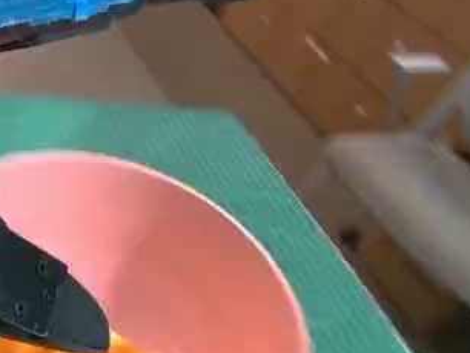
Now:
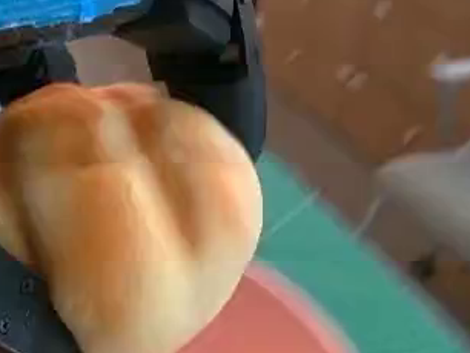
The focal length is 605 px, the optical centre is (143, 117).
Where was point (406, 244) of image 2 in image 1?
[339, 211]
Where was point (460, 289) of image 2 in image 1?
[376, 257]
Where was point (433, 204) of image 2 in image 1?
[369, 180]
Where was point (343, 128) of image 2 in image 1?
[300, 95]
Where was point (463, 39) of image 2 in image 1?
[425, 31]
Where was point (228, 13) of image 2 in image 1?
moved
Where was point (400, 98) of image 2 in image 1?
[357, 77]
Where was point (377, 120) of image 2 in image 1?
[332, 93]
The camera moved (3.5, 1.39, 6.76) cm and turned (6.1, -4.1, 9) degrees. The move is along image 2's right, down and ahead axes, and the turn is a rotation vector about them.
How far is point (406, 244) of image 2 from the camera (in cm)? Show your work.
In image 1: (339, 211)
Lens distortion: small
With the camera's turn undone = (339, 211) rotated by (-6.1, 4.1, -9) degrees = (411, 244)
Parallax in x = 411 - 406 = 5 px, too small to triangulate
Estimated depth ≈ 146.7 cm
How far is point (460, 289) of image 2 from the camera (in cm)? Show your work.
In image 1: (376, 257)
Lens distortion: small
With the camera's turn undone = (376, 257) rotated by (-6.1, 4.1, -9) degrees = (460, 288)
Parallax in y = 288 - 289 = -1 px, too small to triangulate
Estimated depth ≈ 135.9 cm
